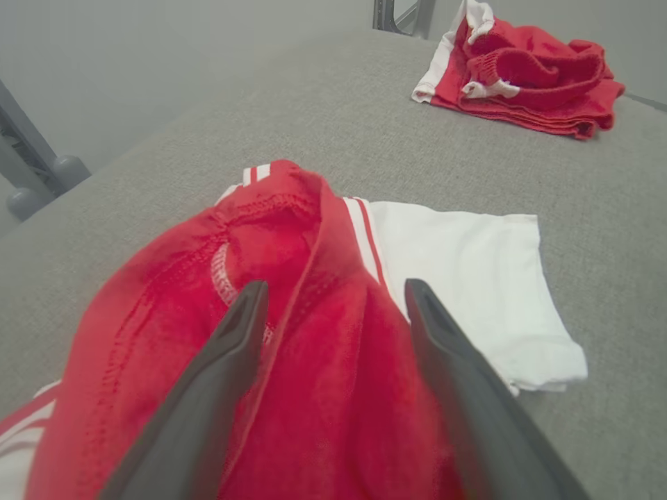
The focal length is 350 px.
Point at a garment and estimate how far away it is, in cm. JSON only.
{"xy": [508, 75], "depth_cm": 30.1}
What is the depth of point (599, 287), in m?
0.208
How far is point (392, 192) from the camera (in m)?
0.244
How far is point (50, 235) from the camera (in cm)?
22.7
